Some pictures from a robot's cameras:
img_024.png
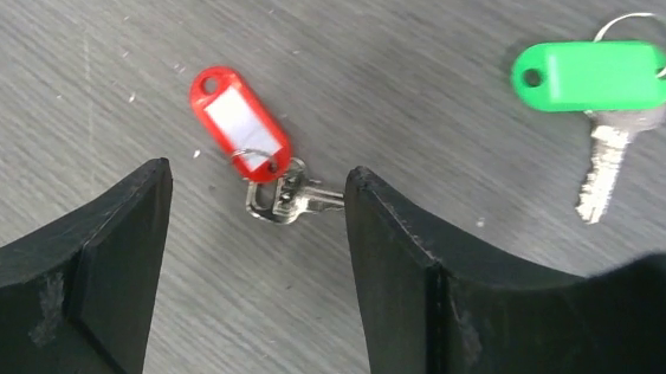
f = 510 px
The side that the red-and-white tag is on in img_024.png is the left.
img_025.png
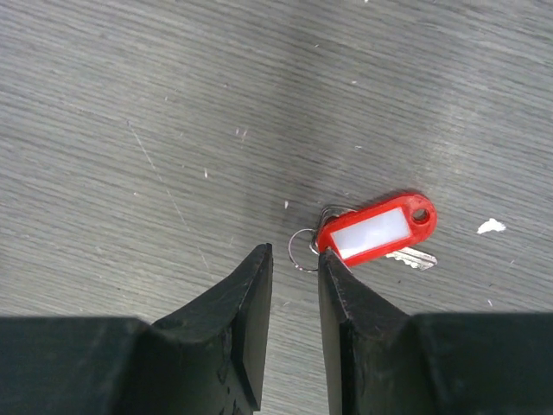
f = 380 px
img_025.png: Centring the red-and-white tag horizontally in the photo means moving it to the left.
